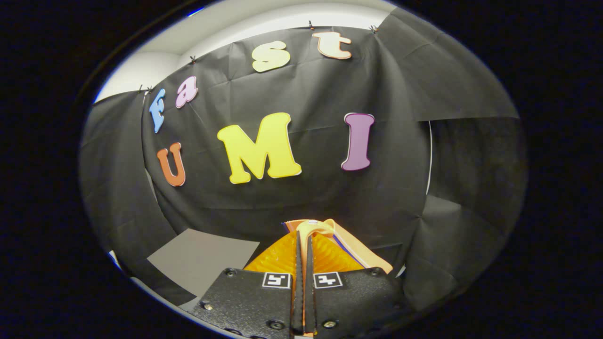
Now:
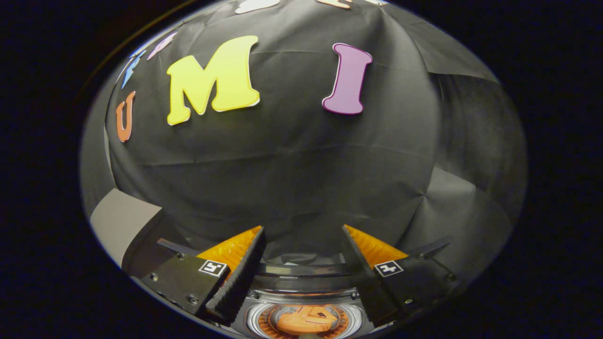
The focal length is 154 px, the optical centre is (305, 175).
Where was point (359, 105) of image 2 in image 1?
[367, 160]
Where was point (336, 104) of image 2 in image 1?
[351, 165]
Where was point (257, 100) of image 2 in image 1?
[300, 171]
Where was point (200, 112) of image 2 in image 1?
[259, 177]
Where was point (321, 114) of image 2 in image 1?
[342, 173]
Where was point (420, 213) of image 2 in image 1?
[419, 230]
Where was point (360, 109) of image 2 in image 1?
[368, 163]
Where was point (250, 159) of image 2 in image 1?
[296, 205]
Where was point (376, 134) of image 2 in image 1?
[380, 179]
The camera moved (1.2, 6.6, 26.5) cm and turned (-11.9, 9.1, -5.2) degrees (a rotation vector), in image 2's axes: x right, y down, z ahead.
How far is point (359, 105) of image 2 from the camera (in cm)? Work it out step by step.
Match in image 1: (367, 160)
Lens distortion: too large to triangulate
Depth by eye ~ 43.0 cm
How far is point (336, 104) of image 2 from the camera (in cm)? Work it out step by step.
Match in image 1: (351, 165)
Lens distortion: too large to triangulate
Depth by eye ~ 41.9 cm
